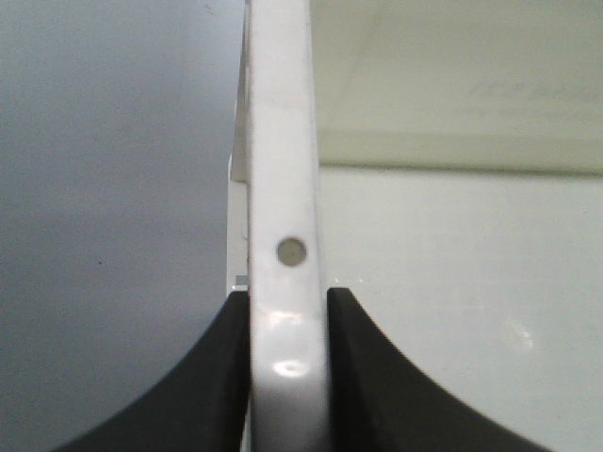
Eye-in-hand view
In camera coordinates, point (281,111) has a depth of 110 mm.
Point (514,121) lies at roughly 317 mm from the camera.
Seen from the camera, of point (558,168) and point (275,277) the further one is point (558,168).
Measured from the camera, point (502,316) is 323 mm away.
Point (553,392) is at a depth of 307 mm.
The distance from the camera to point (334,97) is 279 mm.
